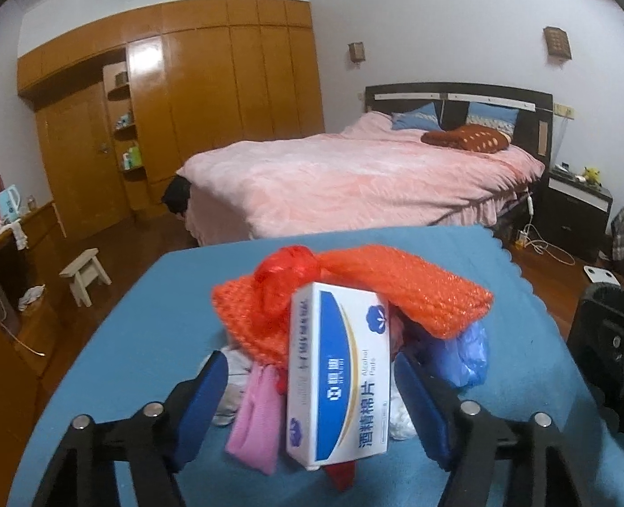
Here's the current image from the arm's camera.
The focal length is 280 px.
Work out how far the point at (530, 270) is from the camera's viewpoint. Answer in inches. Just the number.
43.8
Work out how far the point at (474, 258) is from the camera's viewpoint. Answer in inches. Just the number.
13.8
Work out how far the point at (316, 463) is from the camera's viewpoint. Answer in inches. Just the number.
4.5
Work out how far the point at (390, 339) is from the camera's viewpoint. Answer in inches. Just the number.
6.7
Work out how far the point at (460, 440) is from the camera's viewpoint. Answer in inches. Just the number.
2.0
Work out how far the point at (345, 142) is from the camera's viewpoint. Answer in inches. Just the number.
64.4
